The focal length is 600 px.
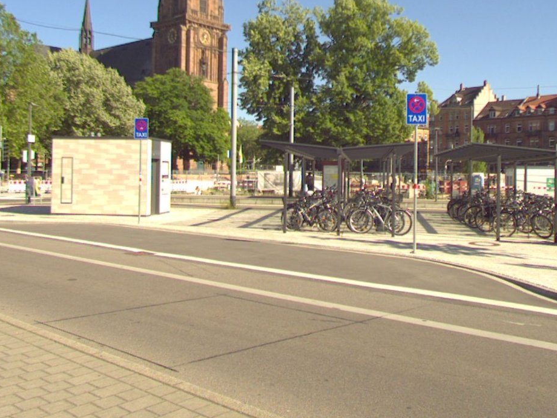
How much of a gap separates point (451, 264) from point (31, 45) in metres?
66.1

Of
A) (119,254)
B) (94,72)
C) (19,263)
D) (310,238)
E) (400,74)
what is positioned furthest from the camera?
(94,72)

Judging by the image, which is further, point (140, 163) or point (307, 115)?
point (307, 115)

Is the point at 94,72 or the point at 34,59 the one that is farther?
the point at 94,72

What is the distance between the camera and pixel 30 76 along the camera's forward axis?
6418 centimetres

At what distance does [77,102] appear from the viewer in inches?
2740

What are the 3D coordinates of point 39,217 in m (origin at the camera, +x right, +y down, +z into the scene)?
(-8.97, 0.28, 23.15)

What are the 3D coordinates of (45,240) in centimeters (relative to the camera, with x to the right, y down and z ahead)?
(-574, 73, 1521)

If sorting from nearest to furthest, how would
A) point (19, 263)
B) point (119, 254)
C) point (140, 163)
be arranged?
1. point (19, 263)
2. point (119, 254)
3. point (140, 163)

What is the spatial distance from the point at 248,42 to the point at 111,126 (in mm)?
21135

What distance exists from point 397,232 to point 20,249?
9745 millimetres

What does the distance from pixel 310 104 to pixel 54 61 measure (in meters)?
32.9

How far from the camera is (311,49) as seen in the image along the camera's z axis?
2556 inches

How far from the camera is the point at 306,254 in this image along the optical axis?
40.1 feet

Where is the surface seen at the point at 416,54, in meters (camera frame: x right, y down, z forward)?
(14.77, -15.92, 62.90)

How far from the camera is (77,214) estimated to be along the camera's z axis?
2268cm

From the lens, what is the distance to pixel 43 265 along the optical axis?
1060cm

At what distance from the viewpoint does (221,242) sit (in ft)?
47.6

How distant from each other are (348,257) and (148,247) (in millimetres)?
4639

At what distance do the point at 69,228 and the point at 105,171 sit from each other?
172 inches

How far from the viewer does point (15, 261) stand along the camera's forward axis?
1086 centimetres

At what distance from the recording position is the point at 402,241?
51.7 ft
